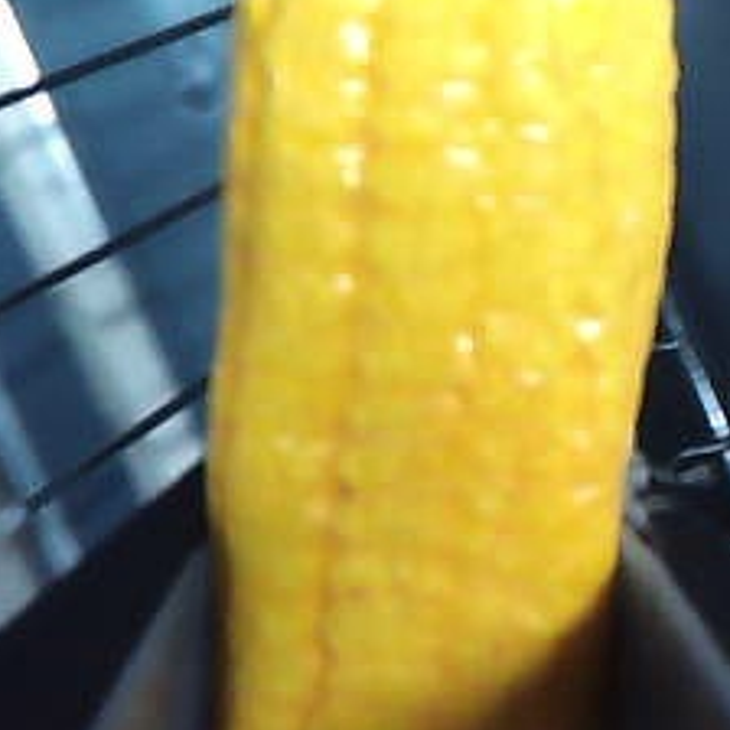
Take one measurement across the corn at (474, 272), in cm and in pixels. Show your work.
Actual size ≈ 3.1 cm
Endpoints: (225, 255), (661, 285)
Size in pixels = √((661 − 225)² + (285 − 255)²) = 437 px
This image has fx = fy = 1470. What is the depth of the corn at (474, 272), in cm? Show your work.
Depth = focal length × actual size ÷ size in pixels = 1470 × 3.1 ÷ 437 = 10.4 cm
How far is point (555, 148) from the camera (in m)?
0.10
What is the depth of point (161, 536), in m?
0.11
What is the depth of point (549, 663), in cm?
10.5
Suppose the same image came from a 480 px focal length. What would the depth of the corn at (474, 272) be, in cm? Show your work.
Depth = focal length × actual size ÷ size in pixels = 480 × 3.1 ÷ 437 = 3.4 cm
